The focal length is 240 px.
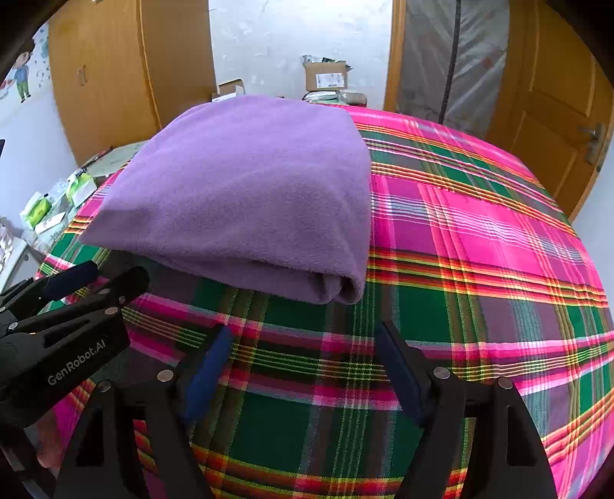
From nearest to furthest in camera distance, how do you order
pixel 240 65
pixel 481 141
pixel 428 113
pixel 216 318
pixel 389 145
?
pixel 216 318 < pixel 389 145 < pixel 481 141 < pixel 240 65 < pixel 428 113

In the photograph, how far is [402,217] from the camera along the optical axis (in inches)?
7.00

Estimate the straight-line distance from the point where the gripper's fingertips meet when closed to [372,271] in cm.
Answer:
5.4

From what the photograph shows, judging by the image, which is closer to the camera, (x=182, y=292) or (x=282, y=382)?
(x=282, y=382)

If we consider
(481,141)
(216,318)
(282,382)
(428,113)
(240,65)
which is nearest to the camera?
(282,382)

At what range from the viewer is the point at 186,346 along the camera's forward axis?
11.4cm

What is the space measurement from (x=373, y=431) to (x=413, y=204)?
17.6cm

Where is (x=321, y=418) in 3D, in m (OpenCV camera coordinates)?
(0.007, 0.072, 0.094)

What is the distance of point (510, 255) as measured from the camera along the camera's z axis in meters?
0.155

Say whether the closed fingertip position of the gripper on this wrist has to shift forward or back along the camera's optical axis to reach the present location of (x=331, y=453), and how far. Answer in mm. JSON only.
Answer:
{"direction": "back", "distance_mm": 47}

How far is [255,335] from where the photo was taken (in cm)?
12.0

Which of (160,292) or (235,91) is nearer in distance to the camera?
(160,292)

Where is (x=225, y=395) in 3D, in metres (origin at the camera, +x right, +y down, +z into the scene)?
(-0.040, 0.065, 0.100)

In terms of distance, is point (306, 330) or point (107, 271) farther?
point (107, 271)

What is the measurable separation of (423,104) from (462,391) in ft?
5.574

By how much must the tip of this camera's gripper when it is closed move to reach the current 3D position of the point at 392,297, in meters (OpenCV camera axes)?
(0.049, -0.017, 0.004)

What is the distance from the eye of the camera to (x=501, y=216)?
188 millimetres

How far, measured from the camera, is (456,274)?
0.142 m

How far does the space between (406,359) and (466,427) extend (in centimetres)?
6.9

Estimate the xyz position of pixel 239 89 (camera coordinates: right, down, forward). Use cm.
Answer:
(-36.5, -95.1, 100.4)

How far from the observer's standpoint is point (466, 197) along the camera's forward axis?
0.203 metres

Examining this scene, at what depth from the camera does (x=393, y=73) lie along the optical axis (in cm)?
86.2

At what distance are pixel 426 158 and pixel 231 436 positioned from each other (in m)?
0.332

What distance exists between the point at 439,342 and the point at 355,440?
0.230 ft

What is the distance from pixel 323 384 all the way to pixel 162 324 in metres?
0.099

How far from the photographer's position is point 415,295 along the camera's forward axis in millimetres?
134

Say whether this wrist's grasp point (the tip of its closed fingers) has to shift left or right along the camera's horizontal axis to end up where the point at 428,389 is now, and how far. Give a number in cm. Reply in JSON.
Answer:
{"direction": "right", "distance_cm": 4.1}
